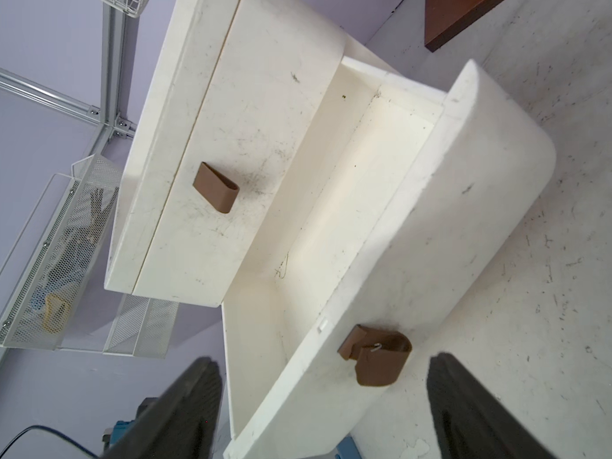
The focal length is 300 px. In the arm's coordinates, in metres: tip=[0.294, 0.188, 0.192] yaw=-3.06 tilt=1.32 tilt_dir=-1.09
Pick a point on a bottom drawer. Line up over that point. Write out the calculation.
Bottom drawer: pixel (420, 170)
Spot straight below the gripper: (577, 405)
Offset right in the image ~ 0.032 m (measured in the arm's xy plane; from this camera angle, the point appears left of the landing spot)
Offset up in the image ~ 0.074 m
Image right, in the arm's axes = (cos(yaw), sin(yaw)) = (cos(-3.06), sin(-3.06)) = (-0.997, -0.082)
Image up, in the arm's axes = (-sin(yaw), cos(yaw)) = (0.082, -0.997)
Move = offset right * image right + offset up * image up = 0.032 * (-0.997, -0.082) + 0.074 * (0.082, -0.997) = (-0.026, -0.076) m
Target = tip + move = (0.294, 0.188) + (-0.026, -0.076) = (0.268, 0.112) m
Distance to move = sqrt((-0.026)**2 + (-0.076)**2) = 0.080 m
Lined up to begin with (within 0.02 m)? 0.080 >= 0.02, so no
